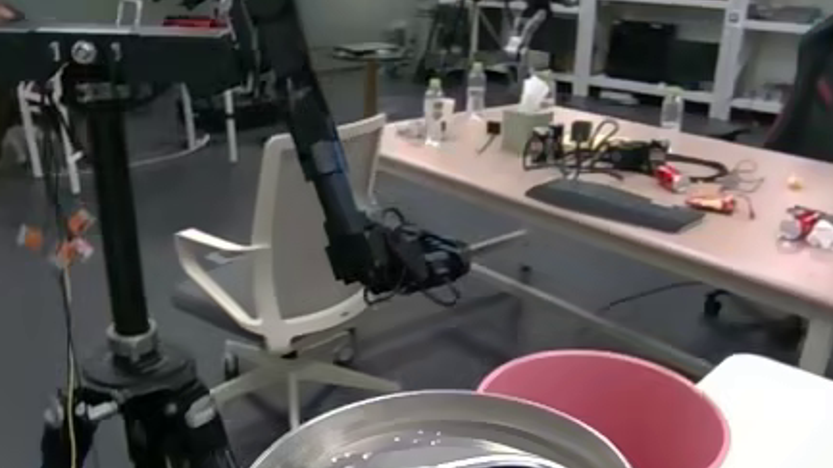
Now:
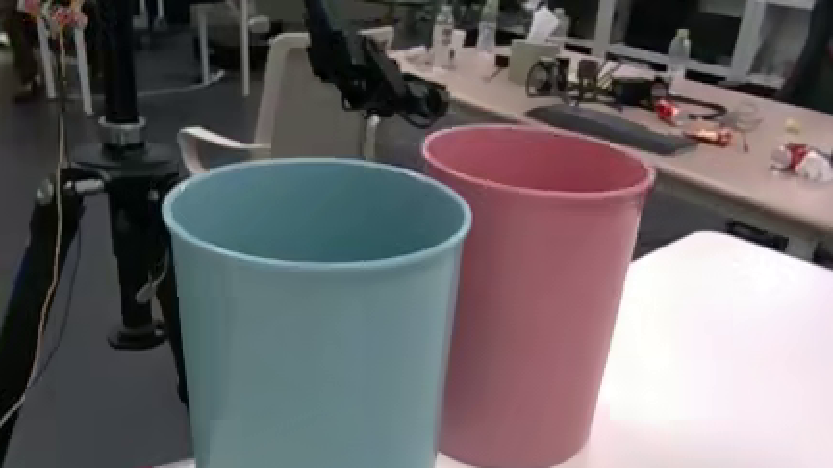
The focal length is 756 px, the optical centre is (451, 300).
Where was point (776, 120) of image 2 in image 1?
[777, 177]
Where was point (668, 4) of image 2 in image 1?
[646, 34]
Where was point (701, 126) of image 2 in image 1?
[703, 191]
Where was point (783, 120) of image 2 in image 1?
[785, 177]
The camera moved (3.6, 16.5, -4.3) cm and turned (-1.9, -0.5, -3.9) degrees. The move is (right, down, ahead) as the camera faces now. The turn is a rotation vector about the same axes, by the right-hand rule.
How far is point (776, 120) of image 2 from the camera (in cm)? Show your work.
Match in image 1: (777, 177)
Lens distortion: small
With the camera's turn undone = (777, 177) rotated by (1.9, 0.5, 3.9) degrees = (795, 174)
Disparity in y = 174 − 120 = 54 px
Pixels from centre = 174 − 300 = -126 px
Depth = (focal length × move down − pixels from centre × move ahead) / disparity = (756 × 16.5 − (-126) × (-4.3)) / 54 = (12474 − 541.8) / 54 = 11932.2 / 54 = 221.0 cm
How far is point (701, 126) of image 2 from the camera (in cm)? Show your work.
Match in image 1: (703, 191)
Lens distortion: small
With the camera's turn undone = (703, 191) rotated by (1.9, 0.5, 3.9) degrees = (719, 183)
Disparity in y = 183 − 126 = 57 px
Pixels from centre = 183 − 300 = -117 px
Depth = (focal length × move down − pixels from centre × move ahead) / disparity = (756 × 16.5 − (-117) × (-4.3)) / 57 = (12474 − 503.1) / 57 = 11970.9 / 57 = 210.0 cm
